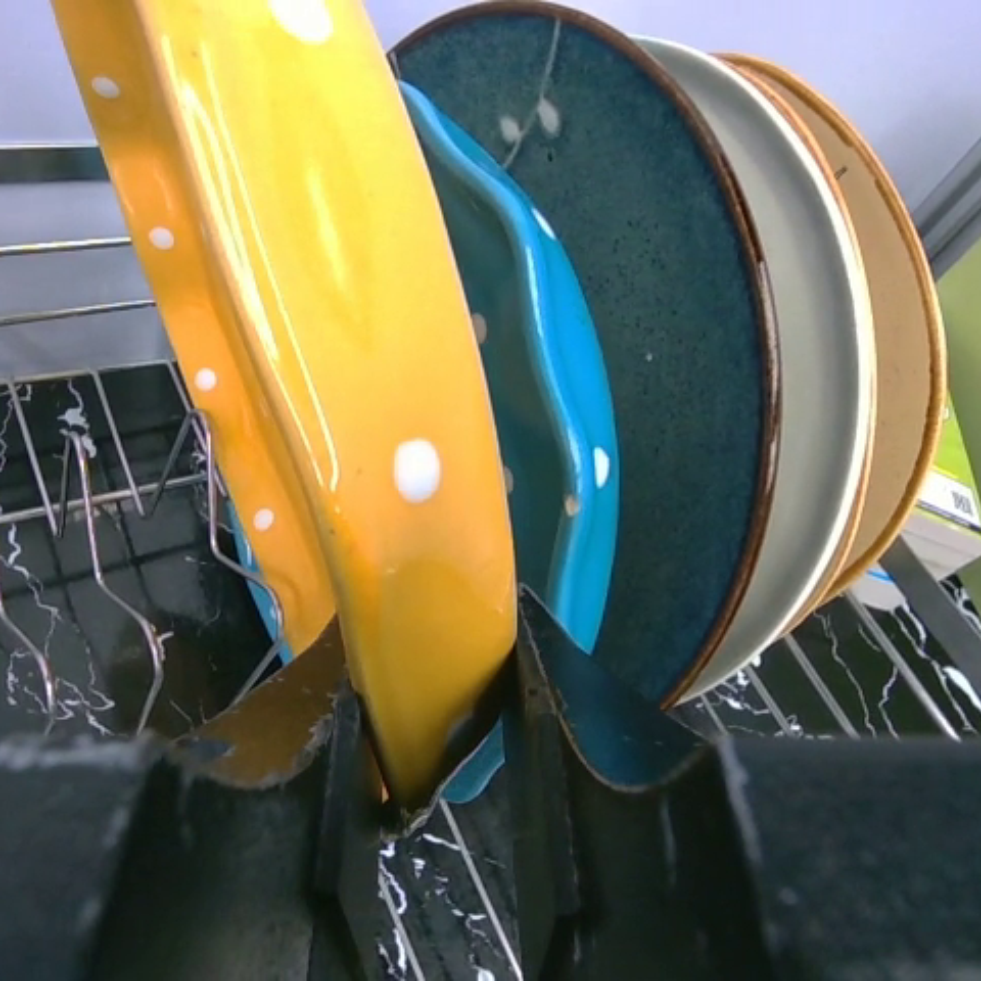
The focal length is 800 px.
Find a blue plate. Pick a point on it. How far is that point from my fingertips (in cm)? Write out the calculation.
Where the fingertips would meet: pixel (446, 603), depth: about 14.9 cm
Blue plate: pixel (544, 372), depth: about 15.4 cm
Ahead = object depth - fingertip depth = 15.4 - 14.9 = 0.5 cm
Right of the fingertips: about 1.9 cm
Down from the fingertips: about -4.4 cm
Straight-line distance = sqrt(ahead^2 + right^2 + down^2) = sqrt(0.5^2 + 1.9^2 + (-4.4)^2) = 4.8 cm
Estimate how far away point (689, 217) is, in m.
0.17
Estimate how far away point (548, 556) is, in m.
0.16
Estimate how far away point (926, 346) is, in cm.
20.8
